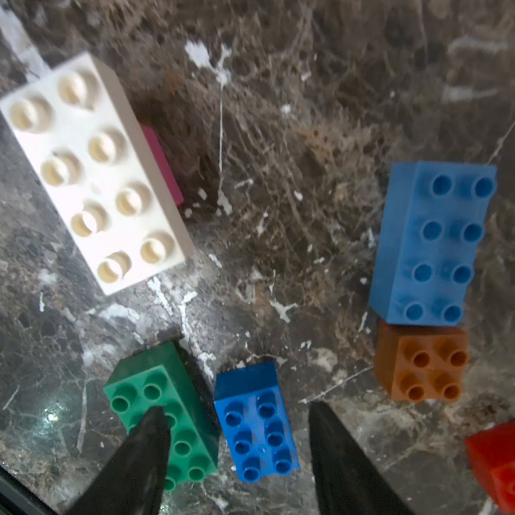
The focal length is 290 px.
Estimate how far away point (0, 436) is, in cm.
16.4
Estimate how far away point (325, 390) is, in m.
0.158
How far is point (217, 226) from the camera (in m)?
0.134
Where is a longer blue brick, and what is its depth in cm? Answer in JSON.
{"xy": [428, 241], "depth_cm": 11.3}
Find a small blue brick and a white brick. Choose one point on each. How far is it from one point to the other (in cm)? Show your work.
Small blue brick: pixel (255, 423), depth ≈ 13.9 cm
White brick: pixel (94, 174), depth ≈ 9.0 cm
Difference across the image ≈ 11.2 cm
Depth difference = 13.9 - 9.0 = 4.9 cm
Distance = √(difference across the image² + depth difference²) = √(11.2² + 4.9²) = 12.2 cm
